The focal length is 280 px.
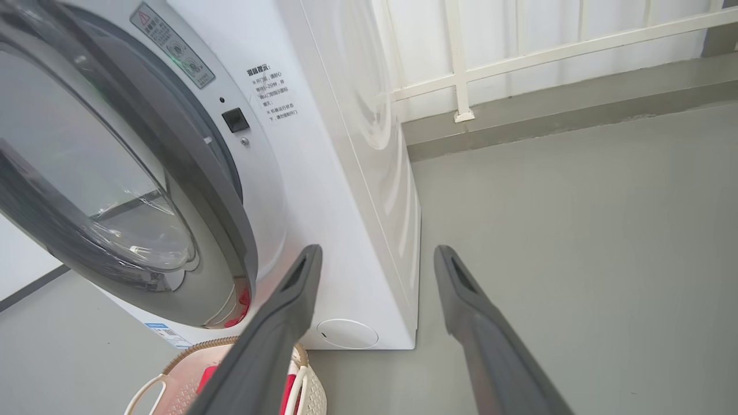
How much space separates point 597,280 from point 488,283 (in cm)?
19.5

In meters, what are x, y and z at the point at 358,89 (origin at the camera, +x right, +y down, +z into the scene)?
(-0.015, -0.163, 0.391)

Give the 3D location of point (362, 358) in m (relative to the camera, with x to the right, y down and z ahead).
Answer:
(-0.012, 0.299, 0.543)

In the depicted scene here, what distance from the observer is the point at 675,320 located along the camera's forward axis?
1.372 ft

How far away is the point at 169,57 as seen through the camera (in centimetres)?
27.6

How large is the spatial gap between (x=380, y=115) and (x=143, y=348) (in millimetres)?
896

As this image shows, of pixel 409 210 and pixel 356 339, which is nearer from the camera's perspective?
pixel 356 339

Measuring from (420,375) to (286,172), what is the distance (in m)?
0.42

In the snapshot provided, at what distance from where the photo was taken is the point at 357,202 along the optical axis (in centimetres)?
33.4

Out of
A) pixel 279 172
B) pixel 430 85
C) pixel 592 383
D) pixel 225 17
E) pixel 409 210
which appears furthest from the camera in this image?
pixel 430 85

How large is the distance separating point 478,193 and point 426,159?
30.7 cm

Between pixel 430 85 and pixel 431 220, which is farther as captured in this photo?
pixel 430 85

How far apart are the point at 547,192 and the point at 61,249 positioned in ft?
3.38

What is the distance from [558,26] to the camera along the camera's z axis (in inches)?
36.72

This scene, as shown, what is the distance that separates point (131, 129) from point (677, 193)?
3.166 ft

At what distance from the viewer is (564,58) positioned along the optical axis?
956mm

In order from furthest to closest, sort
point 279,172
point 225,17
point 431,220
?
point 431,220 > point 279,172 > point 225,17

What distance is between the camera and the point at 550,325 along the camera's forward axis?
479 millimetres

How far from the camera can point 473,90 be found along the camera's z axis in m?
1.14

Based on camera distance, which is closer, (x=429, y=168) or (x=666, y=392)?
(x=666, y=392)

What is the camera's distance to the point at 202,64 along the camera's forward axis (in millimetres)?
274

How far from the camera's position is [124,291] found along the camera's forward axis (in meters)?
0.44

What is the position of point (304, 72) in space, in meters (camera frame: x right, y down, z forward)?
(-0.059, -0.122, 0.254)
